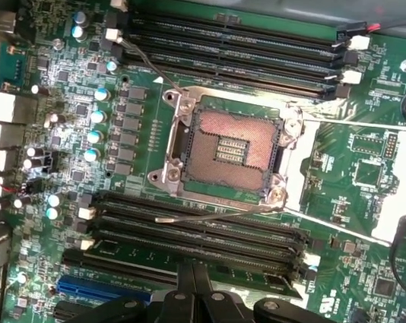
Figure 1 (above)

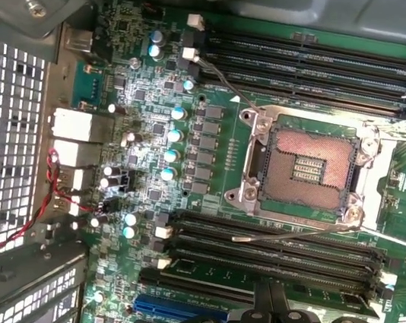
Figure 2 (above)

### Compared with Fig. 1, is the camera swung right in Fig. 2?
no

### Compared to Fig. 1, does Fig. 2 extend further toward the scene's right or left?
left

